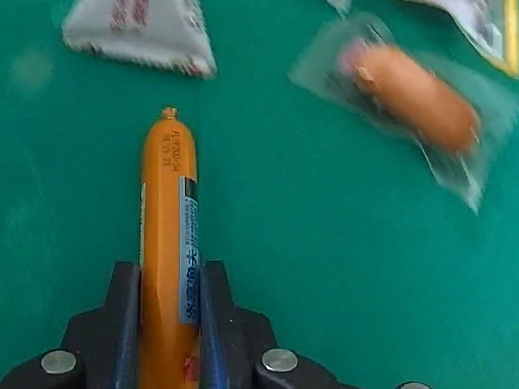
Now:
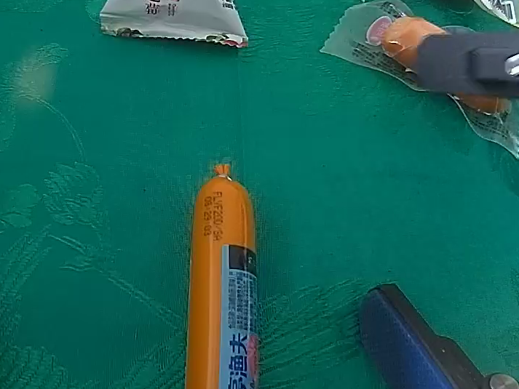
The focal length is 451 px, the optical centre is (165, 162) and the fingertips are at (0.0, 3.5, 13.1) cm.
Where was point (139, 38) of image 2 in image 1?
[102, 58]
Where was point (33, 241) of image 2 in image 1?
out of view
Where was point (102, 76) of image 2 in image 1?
[62, 98]
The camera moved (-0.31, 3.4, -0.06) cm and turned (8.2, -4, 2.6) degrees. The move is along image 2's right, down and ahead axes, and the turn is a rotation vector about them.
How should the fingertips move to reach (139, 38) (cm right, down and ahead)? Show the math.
Match in image 1: (102, 58)
Lens distortion: small
Corrected for the turn = (102, 58) rotated by (-8.2, 4, -2.6) degrees = (132, 127)
Shift in y = 127 - 38 = 89 px
Pixels from centre = 127 - 162 = -35 px
Depth = (focal length * move down - pixels from centre * move ahead) / shift = (451 * 3.4 - (-35) * (-0.06)) / 89 = (1533.4 - 2.1) / 89 = 1531.3 / 89 = 17.2 cm
Right of the camera = (x - centre x) * depth / focal length = (139 - 165) * 17.2 / 451 = -1.0 cm
Down from the camera = (y - centre y) * depth / focal length = (38 - 162) * 17.2 / 451 = -4.7 cm
From the fingertips = (right, down, depth) - fingertips = (-1.0, -4.7, 17.2) - (0.0, 3.5, 13.1) = (-1.0, -8.2, 4.1) cm
Is that point where the fingertips would close? no
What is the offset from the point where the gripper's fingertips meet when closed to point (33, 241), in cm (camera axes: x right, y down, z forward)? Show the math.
Match in image 1: out of view, so can't triangulate
Depth by eye ~ 12.4 cm
Right of the camera ~ -3.8 cm
Down from the camera ~ 2.3 cm
From the fingertips = (right, down, depth) - fingertips = (-3.8, 2.3, 12.4) - (0.0, 3.5, 13.1) = (-3.8, -1.2, -0.7) cm
Is that point where the fingertips would close? maybe
